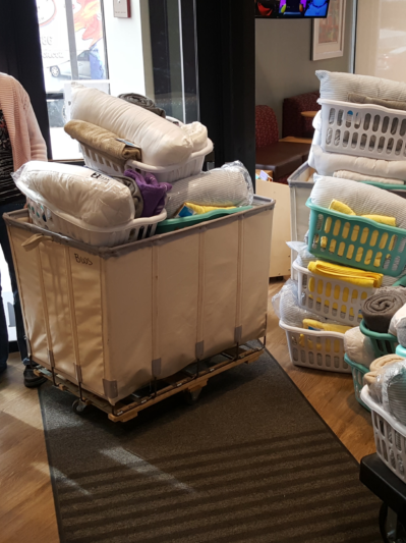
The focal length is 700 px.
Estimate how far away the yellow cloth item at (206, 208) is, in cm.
262.1
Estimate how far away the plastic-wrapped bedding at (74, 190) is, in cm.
222.9
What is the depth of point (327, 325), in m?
2.95
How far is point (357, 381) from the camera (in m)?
2.63
